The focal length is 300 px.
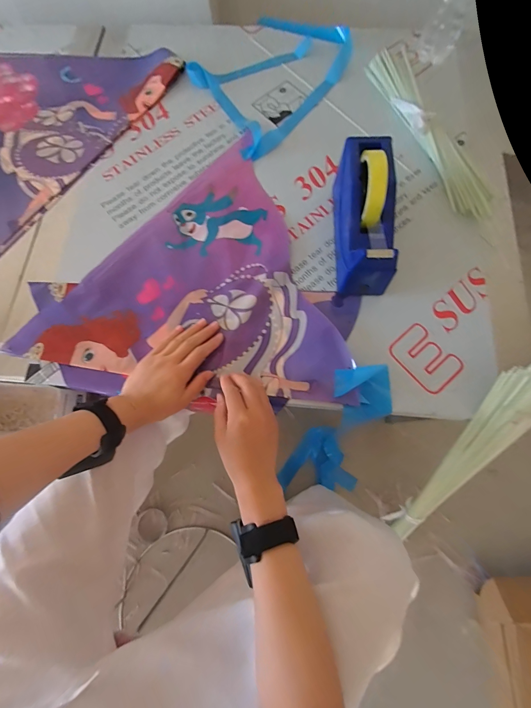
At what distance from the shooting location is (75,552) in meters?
0.38

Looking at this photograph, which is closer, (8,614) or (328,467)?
(8,614)

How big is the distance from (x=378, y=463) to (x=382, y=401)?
0.53 m

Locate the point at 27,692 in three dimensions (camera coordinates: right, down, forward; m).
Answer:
(-0.232, 0.331, 0.294)

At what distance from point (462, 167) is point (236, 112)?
0.42m

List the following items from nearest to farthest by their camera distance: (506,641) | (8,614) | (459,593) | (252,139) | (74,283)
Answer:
(8,614), (74,283), (252,139), (506,641), (459,593)

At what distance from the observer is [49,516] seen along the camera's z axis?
0.37 m

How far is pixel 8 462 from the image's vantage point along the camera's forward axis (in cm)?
26.8

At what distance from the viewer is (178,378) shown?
1.330 ft

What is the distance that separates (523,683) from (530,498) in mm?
443

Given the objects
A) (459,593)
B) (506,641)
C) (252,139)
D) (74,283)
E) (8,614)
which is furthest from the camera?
(459,593)

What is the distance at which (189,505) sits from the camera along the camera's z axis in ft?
2.67

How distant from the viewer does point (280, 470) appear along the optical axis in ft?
2.73

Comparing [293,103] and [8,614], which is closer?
[8,614]

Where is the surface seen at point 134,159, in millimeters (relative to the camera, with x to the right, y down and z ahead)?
(-239, -357, 552)

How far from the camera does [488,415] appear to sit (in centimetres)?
39.0

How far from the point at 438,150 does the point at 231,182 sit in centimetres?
36.4

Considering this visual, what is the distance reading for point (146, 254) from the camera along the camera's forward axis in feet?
1.60

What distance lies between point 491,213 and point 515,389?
12.55 inches

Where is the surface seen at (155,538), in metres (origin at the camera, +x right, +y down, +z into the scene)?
(-0.285, 0.478, 0.779)

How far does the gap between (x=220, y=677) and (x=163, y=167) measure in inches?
28.03

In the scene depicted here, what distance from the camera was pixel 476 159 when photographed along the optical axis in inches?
21.05

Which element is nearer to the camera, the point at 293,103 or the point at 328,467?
the point at 293,103
